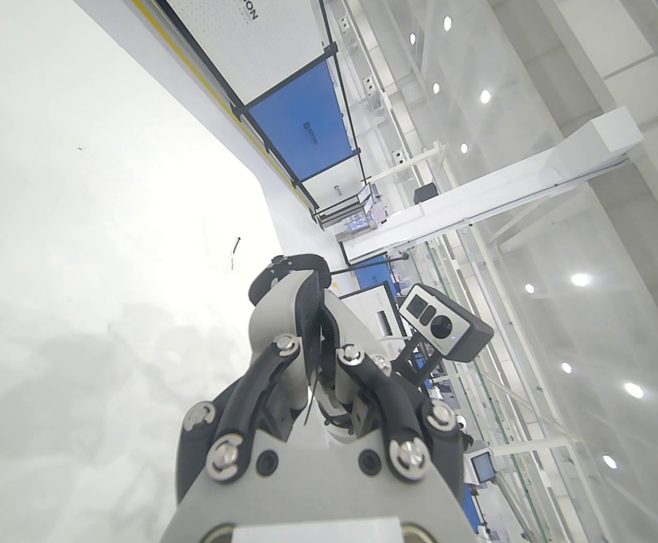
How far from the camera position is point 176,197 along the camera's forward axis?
32.2cm

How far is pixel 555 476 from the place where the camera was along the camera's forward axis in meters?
3.714

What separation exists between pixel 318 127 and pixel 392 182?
221.8cm

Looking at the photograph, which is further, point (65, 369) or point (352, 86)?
point (352, 86)

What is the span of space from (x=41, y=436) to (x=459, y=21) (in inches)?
188.76

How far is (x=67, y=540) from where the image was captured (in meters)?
0.133

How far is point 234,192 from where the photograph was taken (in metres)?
0.493

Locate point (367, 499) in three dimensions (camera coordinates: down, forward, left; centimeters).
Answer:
(4.9, 5.1, -0.8)

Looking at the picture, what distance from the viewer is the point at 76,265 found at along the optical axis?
0.184 m

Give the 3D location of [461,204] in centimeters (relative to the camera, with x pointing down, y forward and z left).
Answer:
(-76.6, 289.5, -151.5)

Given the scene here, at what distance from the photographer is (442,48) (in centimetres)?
354.0

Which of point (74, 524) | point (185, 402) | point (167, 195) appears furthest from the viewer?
point (167, 195)

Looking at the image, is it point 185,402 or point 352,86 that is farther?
point 352,86

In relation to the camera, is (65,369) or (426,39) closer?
(65,369)

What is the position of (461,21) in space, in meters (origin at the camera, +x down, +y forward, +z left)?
(-3.111, 3.159, -1.628)

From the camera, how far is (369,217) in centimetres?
364.5

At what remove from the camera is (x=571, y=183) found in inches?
92.49

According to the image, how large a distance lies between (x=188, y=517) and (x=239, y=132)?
253.3 cm

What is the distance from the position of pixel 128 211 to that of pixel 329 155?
9.171ft

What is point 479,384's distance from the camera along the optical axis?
14.889 ft

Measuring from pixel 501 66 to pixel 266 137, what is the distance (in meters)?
2.803

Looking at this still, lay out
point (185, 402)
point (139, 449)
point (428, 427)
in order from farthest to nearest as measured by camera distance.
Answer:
point (185, 402)
point (139, 449)
point (428, 427)

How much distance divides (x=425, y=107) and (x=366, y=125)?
0.998 meters
